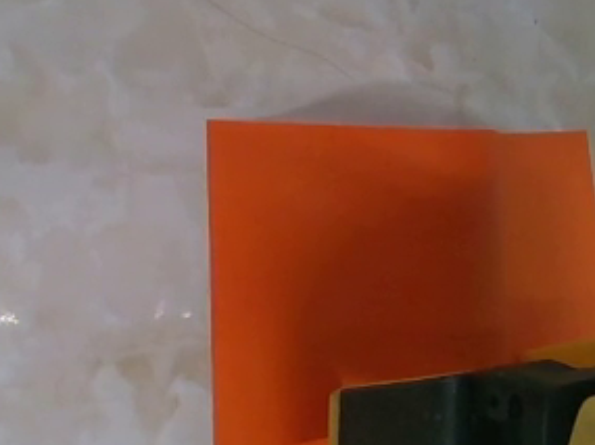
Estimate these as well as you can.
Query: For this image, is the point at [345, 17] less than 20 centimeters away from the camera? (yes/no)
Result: No.
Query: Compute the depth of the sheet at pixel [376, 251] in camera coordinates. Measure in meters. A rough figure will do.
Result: Approximately 0.26 meters.
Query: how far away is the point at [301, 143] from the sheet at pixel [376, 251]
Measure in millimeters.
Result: Approximately 43 millimeters.
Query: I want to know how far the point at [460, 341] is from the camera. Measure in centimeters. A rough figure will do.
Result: Approximately 29 centimeters.
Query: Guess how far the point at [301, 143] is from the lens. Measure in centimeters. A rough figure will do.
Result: Approximately 25 centimeters.
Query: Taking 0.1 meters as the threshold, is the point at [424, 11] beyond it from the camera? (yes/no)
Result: Yes.
